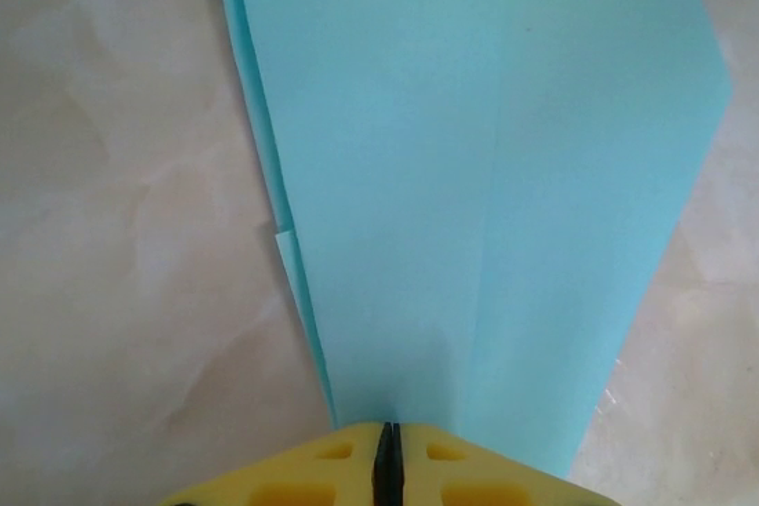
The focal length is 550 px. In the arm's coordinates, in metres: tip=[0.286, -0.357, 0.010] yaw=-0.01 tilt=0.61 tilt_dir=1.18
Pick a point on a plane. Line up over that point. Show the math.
Plane: at (490, 167)
Spot straight below the gripper: (387, 450)
Error right in the image ~ 0.018 m
Error up in the image ~ 0.051 m
Image right, in the arm's axes = (cos(yaw), sin(yaw)) = (cos(-0.01), sin(-0.01)) = (1.000, -0.010)
Image up, in the arm's axes = (-sin(yaw), cos(yaw)) = (0.010, 1.000)
Move = error right * image right + error up * image up = 0.018 * (1.000, -0.010) + 0.051 * (0.010, 1.000) = (0.019, 0.051) m
New position = tip + move = (0.286, -0.357) + (0.019, 0.051) = (0.305, -0.306) m
Length of the move = sqrt(0.019**2 + 0.051**2) = 0.054 m
Lined up before moving (within 0.02 m)? 0.054 >= 0.02, so no
